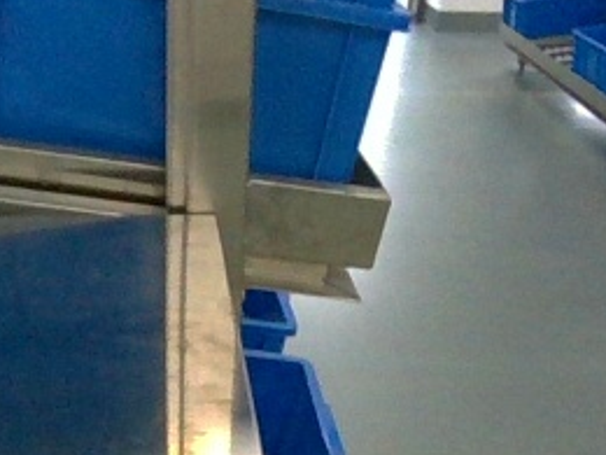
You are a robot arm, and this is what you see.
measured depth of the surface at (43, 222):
28.8 in
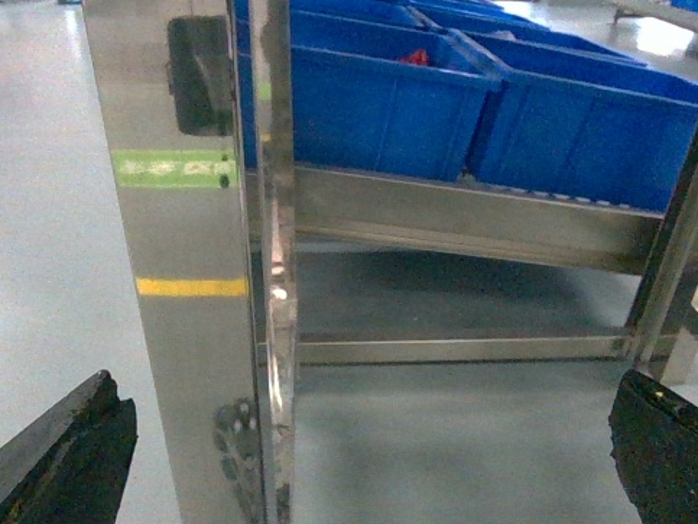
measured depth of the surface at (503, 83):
32.8 in
